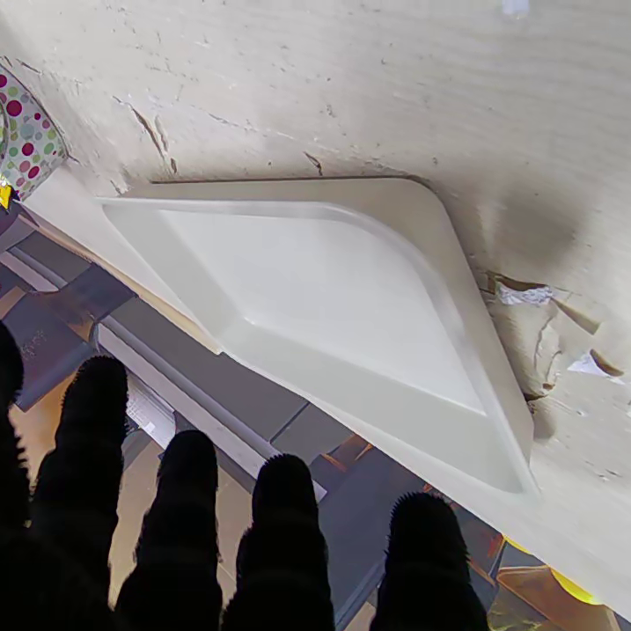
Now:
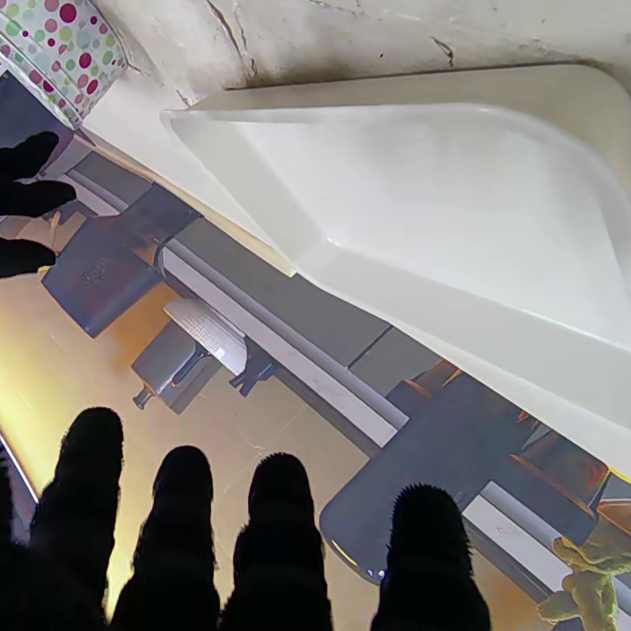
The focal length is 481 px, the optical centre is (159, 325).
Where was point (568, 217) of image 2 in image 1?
[424, 300]
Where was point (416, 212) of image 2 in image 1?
[313, 294]
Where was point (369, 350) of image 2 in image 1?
[288, 426]
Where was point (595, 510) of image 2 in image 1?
[495, 579]
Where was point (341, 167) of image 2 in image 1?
[250, 254]
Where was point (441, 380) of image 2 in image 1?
[354, 454]
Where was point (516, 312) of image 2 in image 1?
[401, 385]
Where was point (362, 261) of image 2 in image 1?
[275, 339]
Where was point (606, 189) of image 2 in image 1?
[423, 271]
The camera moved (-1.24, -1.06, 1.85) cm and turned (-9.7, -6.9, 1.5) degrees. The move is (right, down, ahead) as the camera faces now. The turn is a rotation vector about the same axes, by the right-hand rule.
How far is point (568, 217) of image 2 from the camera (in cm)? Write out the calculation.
In image 1: (424, 300)
Lens distortion: too large to triangulate
Depth by eye ≈ 20.5 cm
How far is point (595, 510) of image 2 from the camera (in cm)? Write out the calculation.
In image 1: (495, 579)
Lens distortion: too large to triangulate
Depth by eye ≈ 41.9 cm
